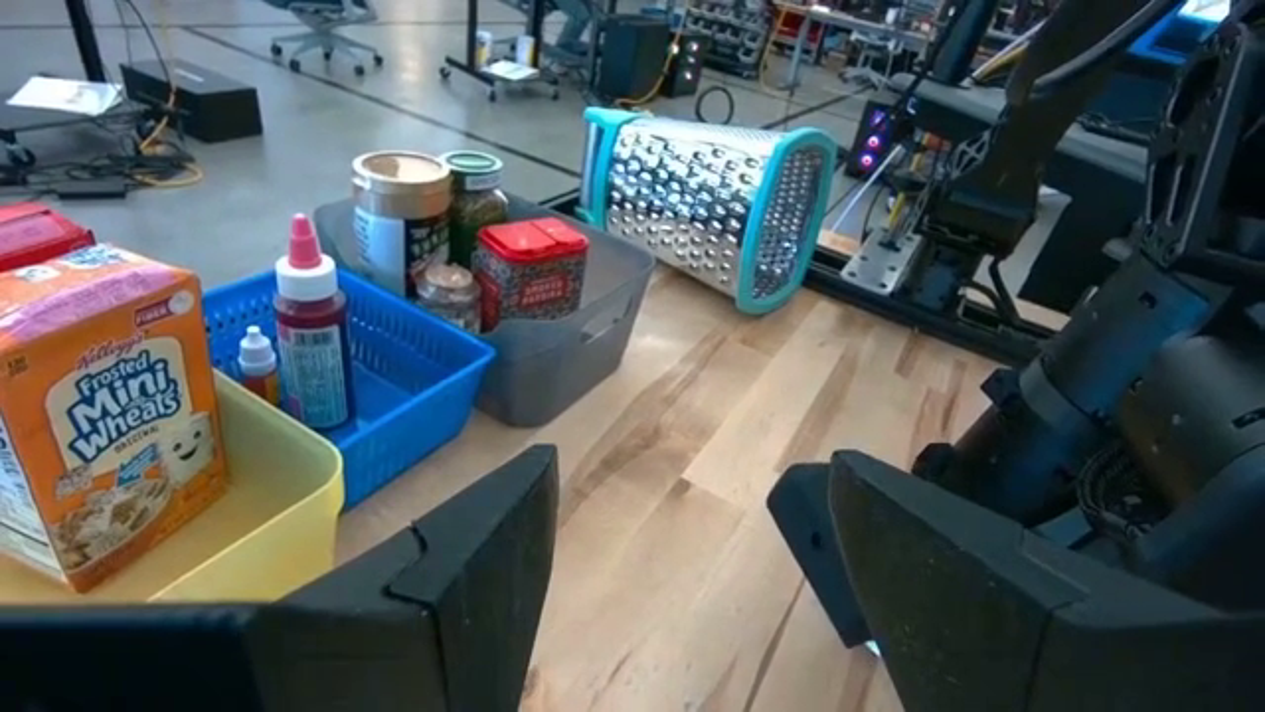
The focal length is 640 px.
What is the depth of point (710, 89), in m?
4.555
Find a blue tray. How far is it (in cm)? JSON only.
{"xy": [420, 362], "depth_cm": 38.1}
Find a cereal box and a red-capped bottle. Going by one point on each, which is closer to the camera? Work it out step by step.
Cereal box: pixel (111, 453), depth: about 24.5 cm
Red-capped bottle: pixel (309, 303), depth: about 31.7 cm
Compare the depths: 24.5 < 31.7
Answer: cereal box
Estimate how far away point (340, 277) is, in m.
0.393
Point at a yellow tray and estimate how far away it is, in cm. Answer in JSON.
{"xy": [252, 546], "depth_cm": 22.3}
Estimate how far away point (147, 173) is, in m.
2.349
